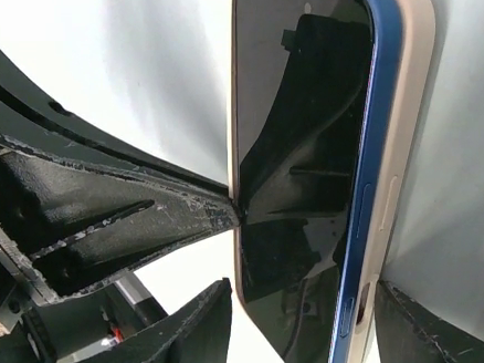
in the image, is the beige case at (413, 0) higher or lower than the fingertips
higher

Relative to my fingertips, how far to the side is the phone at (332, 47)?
0.8 centimetres right

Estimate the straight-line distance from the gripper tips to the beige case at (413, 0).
~9.2 centimetres

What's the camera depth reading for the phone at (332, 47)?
~11.0 centimetres

